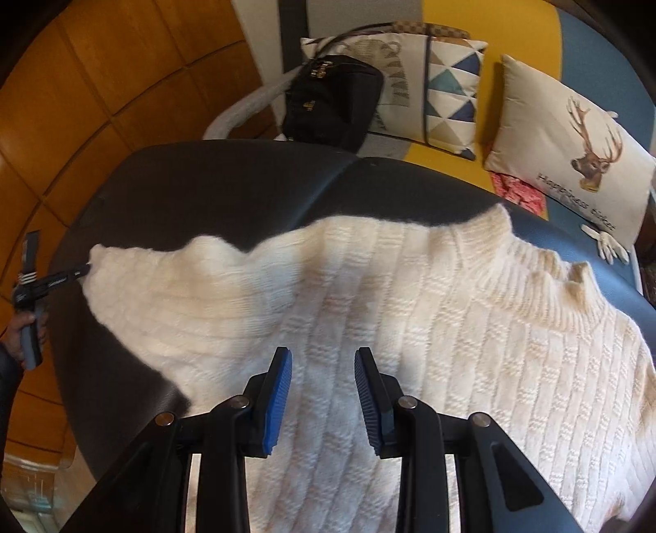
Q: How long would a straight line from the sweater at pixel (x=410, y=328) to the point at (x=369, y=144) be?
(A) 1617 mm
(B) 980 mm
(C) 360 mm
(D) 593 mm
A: D
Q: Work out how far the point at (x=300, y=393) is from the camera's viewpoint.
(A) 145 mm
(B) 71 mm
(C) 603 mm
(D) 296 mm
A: A
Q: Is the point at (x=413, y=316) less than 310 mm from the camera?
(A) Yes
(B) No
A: A
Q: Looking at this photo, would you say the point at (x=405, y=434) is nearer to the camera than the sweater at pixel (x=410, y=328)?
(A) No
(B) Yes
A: B
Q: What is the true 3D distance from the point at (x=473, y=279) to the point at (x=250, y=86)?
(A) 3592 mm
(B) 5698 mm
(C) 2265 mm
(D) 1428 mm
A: D
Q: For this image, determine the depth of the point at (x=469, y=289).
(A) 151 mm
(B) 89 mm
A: A
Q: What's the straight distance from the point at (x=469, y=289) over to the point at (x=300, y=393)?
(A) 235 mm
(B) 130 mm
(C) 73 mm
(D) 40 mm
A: B
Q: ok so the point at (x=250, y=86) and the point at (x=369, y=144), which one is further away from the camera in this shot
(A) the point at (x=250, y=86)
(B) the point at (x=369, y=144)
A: A
